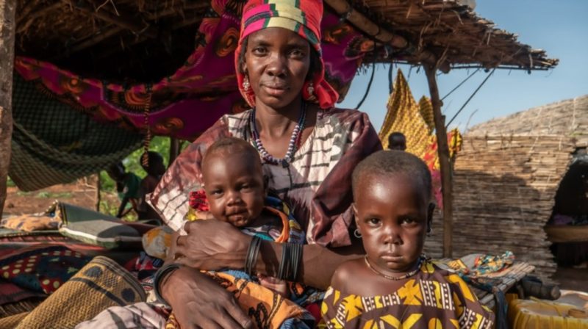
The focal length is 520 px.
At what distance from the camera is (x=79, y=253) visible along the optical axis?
10.8ft

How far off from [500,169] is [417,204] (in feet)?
26.2

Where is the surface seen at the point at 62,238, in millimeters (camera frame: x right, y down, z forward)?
(-1892, 603, 4238)

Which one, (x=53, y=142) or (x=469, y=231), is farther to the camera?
(x=469, y=231)

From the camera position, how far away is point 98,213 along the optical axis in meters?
4.61

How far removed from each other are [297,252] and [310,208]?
30cm

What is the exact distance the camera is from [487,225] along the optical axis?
863cm

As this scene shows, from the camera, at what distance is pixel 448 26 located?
444 cm

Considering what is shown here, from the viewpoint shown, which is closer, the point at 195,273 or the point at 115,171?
the point at 195,273

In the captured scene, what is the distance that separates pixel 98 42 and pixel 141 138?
126 centimetres

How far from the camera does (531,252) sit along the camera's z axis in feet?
26.0

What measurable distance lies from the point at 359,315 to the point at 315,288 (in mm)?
362

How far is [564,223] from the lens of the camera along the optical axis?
859 centimetres

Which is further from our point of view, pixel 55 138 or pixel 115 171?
pixel 115 171

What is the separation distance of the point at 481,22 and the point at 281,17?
2.88 metres

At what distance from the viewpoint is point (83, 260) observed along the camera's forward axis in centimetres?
315

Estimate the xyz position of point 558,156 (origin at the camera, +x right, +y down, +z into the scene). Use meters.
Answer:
(4.24, -0.12, 8.30)

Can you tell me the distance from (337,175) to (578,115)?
10.5 meters

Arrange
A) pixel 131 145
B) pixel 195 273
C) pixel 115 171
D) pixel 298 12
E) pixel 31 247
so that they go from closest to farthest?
pixel 195 273 → pixel 298 12 → pixel 31 247 → pixel 131 145 → pixel 115 171

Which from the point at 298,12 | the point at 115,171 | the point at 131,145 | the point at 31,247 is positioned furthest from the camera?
the point at 115,171

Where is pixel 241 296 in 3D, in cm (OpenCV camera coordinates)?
(-18, 44, 175)

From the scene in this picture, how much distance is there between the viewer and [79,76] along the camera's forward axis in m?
4.54

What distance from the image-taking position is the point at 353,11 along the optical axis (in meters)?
3.84
